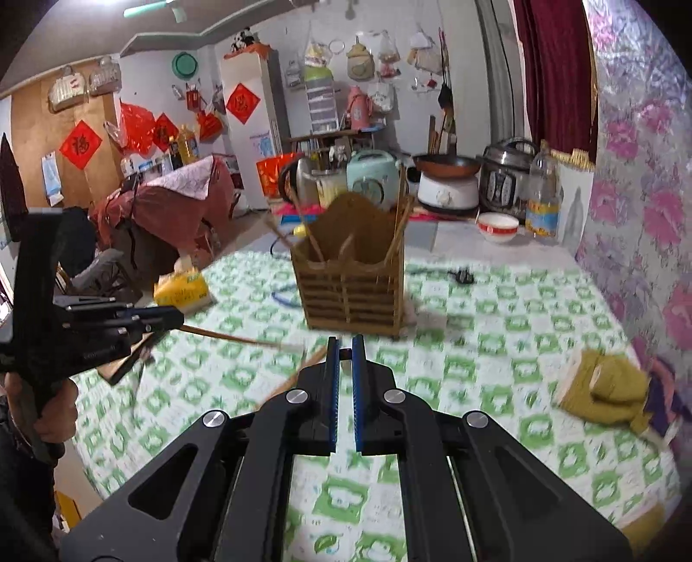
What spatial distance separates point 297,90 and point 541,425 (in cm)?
282.6

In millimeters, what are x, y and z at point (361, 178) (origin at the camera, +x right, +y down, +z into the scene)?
(54, -340, 876)

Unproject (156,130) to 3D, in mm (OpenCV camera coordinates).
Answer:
(-1855, -1431, 1806)

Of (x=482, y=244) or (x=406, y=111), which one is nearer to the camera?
(x=482, y=244)

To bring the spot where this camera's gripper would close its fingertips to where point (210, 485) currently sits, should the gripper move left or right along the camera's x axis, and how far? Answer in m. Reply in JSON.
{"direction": "left", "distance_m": 0.033}

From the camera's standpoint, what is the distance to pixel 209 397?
0.289 m

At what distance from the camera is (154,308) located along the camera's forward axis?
7.30 inches

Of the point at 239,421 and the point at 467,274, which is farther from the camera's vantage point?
the point at 467,274

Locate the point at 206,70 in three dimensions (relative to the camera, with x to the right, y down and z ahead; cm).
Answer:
(-162.1, -238.9, 205.0)

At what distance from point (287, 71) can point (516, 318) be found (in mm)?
2762

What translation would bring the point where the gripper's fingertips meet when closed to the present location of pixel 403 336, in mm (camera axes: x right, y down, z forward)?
(80, 48, 239)

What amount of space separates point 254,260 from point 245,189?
2320 mm

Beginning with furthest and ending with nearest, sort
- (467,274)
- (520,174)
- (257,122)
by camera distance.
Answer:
(257,122) → (520,174) → (467,274)

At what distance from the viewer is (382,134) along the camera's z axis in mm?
2138

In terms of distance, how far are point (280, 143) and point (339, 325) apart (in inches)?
94.11

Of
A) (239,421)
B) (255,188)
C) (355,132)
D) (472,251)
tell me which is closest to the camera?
(239,421)

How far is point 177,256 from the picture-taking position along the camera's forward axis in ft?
5.996

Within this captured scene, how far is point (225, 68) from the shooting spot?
1.809 meters

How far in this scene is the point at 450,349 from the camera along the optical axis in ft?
1.078

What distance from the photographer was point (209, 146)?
8.314 ft

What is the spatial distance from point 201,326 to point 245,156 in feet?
8.119

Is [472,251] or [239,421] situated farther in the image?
[472,251]

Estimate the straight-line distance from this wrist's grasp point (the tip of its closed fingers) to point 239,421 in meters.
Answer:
0.070

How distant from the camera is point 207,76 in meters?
2.091

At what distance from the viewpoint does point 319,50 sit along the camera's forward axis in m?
1.807

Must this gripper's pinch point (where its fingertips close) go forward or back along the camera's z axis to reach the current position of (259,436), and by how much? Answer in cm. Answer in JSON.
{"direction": "back", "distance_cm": 7.1}

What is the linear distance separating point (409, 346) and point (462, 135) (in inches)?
83.36
